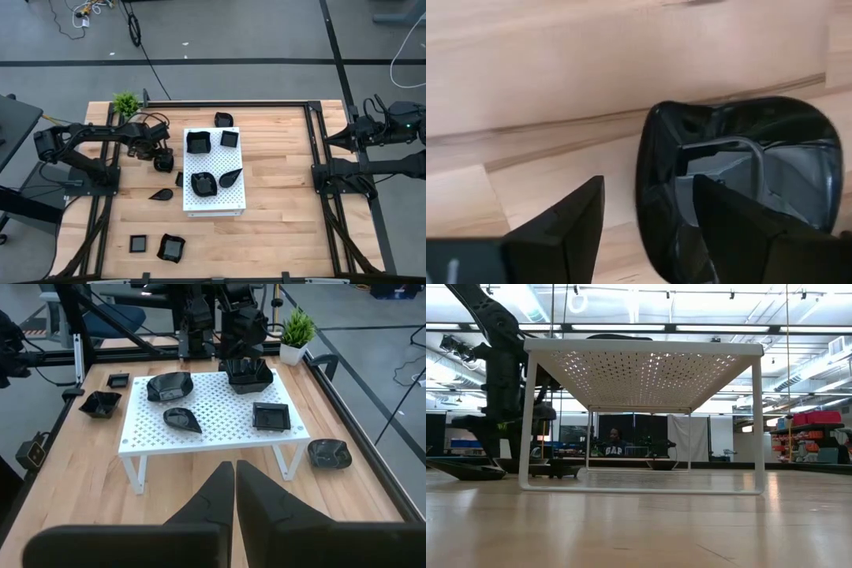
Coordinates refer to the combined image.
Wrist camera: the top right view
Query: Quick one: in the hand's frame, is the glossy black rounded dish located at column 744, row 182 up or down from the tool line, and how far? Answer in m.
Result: 0.012 metres up
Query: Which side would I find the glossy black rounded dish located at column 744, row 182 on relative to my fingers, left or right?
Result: right
